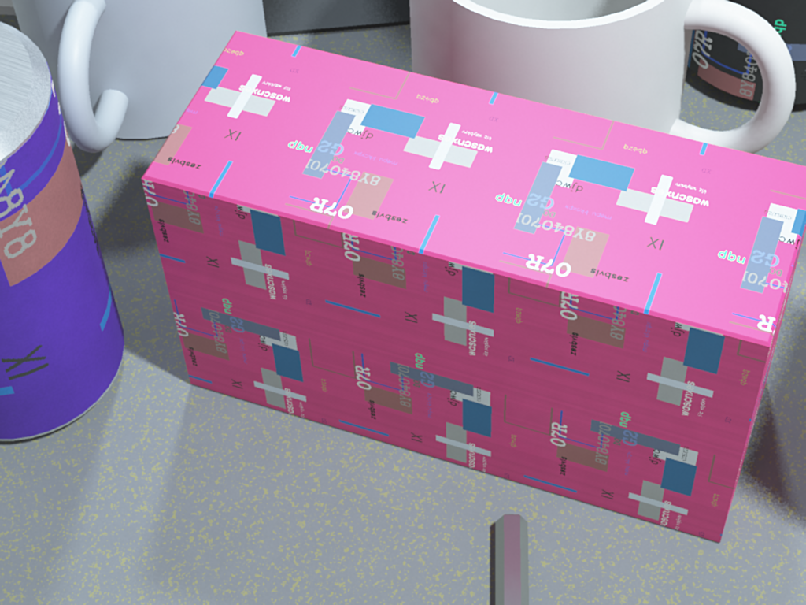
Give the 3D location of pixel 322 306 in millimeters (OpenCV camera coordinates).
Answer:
(-22, 1, 440)

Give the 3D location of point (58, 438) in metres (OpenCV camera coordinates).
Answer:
(-0.107, 0.042, 0.489)

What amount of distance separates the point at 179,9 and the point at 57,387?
13.7 cm

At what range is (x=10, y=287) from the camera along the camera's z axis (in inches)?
17.01

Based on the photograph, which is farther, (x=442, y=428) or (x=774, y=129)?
(x=774, y=129)

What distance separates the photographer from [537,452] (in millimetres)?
457

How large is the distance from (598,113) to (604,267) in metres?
0.103

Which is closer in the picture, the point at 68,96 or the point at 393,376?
the point at 393,376

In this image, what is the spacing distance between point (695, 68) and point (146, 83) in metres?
0.195

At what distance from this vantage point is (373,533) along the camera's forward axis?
0.465 m

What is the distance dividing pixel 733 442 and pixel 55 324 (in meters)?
0.193

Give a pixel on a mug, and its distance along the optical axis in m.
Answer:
(131, 59), 0.535 m

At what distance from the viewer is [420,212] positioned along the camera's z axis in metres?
0.412

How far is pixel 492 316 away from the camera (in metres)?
0.414

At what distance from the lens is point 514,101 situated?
436mm

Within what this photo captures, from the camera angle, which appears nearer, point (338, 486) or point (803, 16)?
point (338, 486)

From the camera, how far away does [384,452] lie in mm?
482

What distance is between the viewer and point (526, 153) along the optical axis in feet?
1.392
